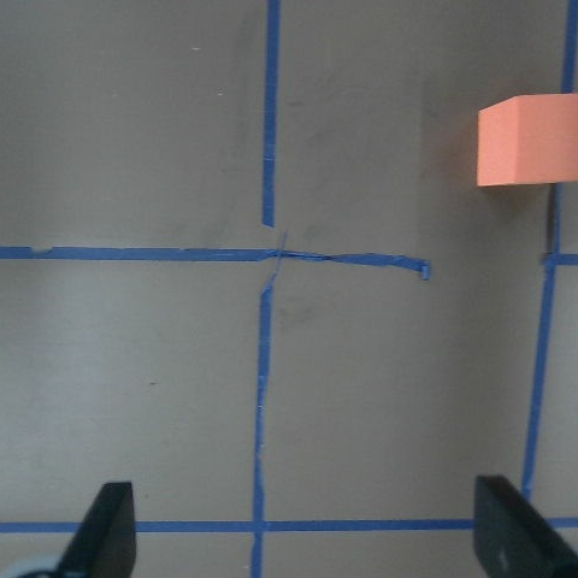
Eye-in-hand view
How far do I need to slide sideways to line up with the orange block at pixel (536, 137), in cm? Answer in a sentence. The left/right gap between the gripper fingers and the orange block at pixel (536, 137) measures 18.0 cm right.
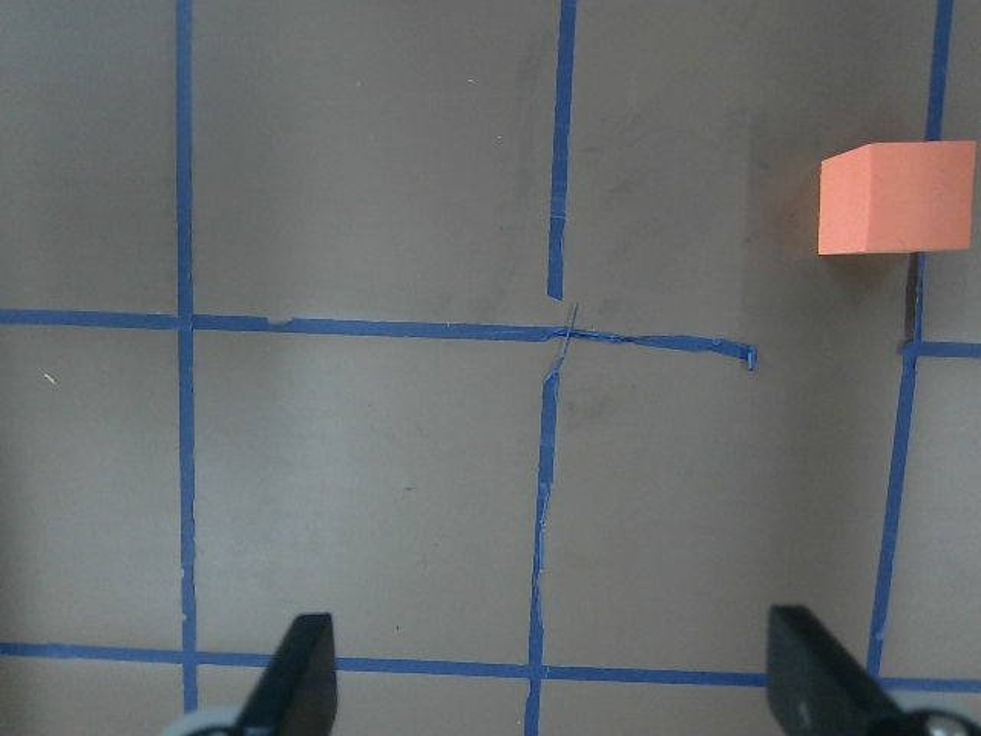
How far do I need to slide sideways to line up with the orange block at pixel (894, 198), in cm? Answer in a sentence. The left/right gap between the gripper fingers and the orange block at pixel (894, 198) measures 21.1 cm right.
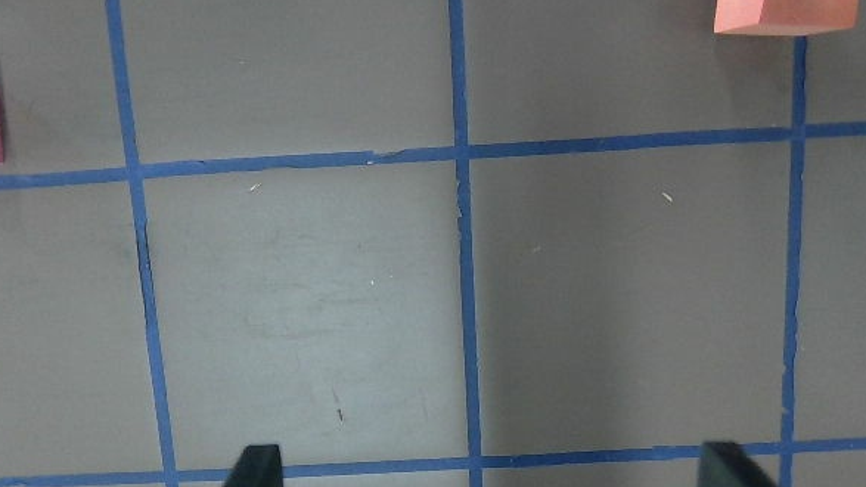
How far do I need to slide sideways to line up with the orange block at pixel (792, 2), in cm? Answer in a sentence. The left/right gap between the gripper fingers and the orange block at pixel (792, 2) measures 19.4 cm right.
